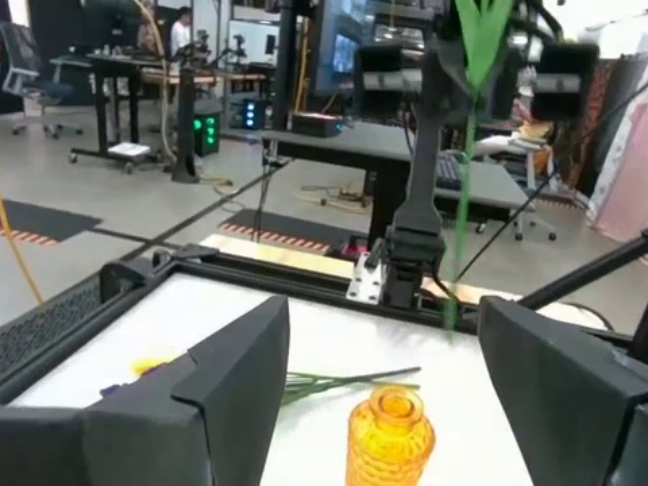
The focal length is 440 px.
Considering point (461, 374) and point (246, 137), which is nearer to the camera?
point (461, 374)

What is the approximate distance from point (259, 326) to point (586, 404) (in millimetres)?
59

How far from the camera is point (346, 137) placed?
4.397ft

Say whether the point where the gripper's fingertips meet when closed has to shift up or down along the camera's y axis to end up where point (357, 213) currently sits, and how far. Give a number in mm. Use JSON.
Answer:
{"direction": "up", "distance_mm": 283}

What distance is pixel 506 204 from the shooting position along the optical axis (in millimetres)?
1163

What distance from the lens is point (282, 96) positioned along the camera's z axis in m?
1.28

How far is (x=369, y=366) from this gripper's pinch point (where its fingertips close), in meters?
0.47

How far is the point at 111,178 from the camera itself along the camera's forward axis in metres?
4.09

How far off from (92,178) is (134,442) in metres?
4.52

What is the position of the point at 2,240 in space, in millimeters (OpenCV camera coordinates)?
(-1952, -11, 2723)

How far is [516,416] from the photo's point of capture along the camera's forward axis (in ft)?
0.29

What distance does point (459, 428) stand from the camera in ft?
1.54

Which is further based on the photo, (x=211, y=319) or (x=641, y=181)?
(x=641, y=181)

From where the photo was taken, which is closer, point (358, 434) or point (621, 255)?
point (358, 434)

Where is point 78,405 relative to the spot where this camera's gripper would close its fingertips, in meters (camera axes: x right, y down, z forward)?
(-0.261, 0.143, 0.337)

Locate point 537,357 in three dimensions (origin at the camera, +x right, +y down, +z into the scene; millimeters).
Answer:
(40, 21, 79)

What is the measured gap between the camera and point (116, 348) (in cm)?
53.5

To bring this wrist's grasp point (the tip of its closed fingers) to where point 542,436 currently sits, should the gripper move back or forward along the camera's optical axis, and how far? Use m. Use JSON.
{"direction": "back", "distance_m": 0.030}

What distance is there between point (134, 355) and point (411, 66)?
1.444ft

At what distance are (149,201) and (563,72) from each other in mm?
3684

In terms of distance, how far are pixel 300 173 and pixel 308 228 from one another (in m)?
1.74

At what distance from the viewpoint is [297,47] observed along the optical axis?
1.26m

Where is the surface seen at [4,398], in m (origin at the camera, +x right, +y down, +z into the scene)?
(-0.311, 0.152, 0.435)

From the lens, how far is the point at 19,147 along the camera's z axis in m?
4.63

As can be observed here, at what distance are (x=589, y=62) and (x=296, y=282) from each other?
51.1 cm

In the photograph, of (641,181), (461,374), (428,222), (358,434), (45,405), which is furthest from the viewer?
(641,181)

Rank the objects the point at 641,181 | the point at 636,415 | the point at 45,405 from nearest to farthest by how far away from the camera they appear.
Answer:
the point at 636,415 < the point at 45,405 < the point at 641,181
